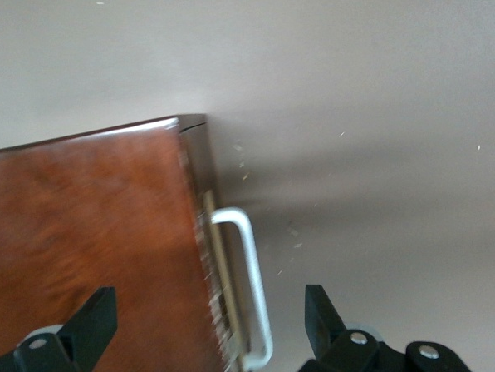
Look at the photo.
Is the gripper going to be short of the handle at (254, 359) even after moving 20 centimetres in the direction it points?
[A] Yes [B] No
[B] No
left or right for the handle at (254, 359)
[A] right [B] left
[A] right
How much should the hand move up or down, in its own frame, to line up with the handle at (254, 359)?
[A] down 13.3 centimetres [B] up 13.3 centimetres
[A] down 13.3 centimetres
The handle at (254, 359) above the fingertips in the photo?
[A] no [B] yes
[A] no
